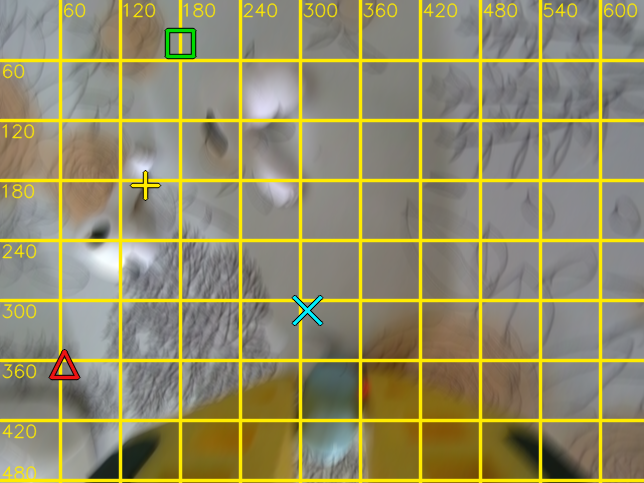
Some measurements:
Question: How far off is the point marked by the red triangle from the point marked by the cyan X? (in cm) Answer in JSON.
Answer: {"value_cm": 8.2}

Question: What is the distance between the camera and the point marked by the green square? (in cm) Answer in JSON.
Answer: {"value_cm": 9.6}

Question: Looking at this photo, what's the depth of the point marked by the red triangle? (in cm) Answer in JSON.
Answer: {"value_cm": 12.0}

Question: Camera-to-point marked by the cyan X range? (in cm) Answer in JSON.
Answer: {"value_cm": 9.6}

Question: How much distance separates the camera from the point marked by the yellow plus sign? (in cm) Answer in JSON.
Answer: {"value_cm": 10.4}

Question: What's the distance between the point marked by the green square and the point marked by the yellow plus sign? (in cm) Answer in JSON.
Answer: {"value_cm": 3.7}

